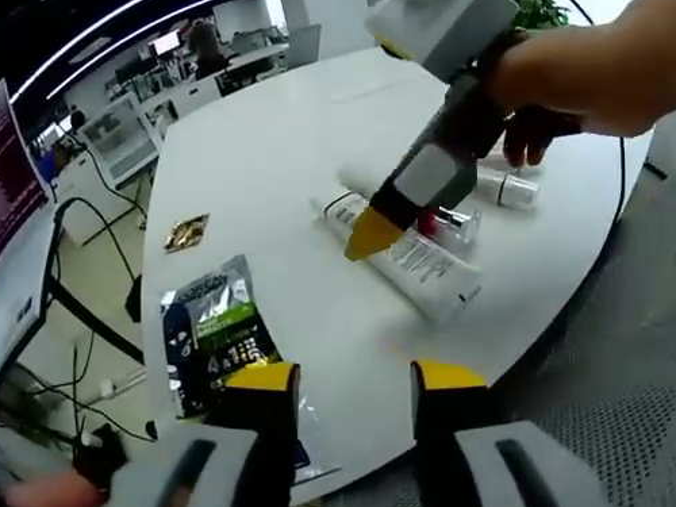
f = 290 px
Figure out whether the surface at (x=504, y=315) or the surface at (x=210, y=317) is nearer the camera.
surface at (x=504, y=315)
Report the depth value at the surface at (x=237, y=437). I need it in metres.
0.064
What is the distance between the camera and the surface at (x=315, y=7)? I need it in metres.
1.981
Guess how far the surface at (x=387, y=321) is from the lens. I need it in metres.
0.221
